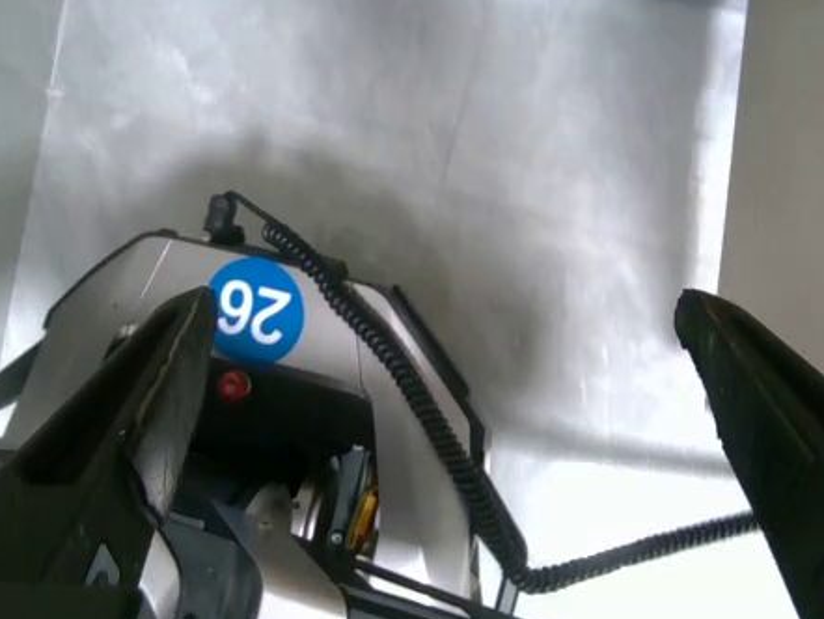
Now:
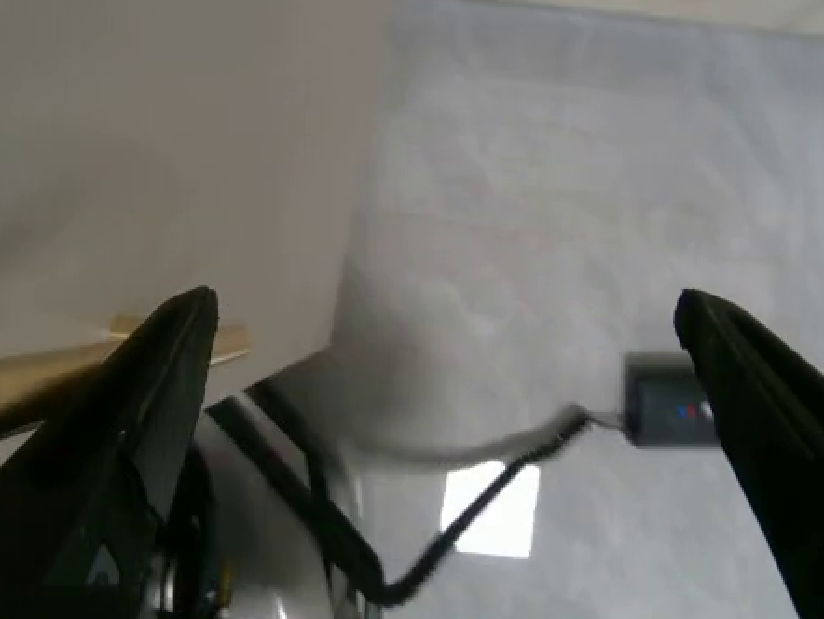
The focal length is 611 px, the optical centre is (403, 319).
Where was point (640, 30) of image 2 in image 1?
out of view
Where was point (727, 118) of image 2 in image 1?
out of view
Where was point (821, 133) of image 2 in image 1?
out of view
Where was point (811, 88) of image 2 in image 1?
out of view
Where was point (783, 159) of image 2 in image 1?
out of view
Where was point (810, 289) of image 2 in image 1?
out of view
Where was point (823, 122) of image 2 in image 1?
out of view
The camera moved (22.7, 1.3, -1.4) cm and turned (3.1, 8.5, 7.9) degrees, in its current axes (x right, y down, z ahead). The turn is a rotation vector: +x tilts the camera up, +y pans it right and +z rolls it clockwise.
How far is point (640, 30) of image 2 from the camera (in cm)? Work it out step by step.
In image 1: out of view, so can't triangulate
Depth ≈ 74.0 cm
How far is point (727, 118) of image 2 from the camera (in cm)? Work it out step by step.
In image 1: out of view, so can't triangulate
Depth ≈ 74.0 cm
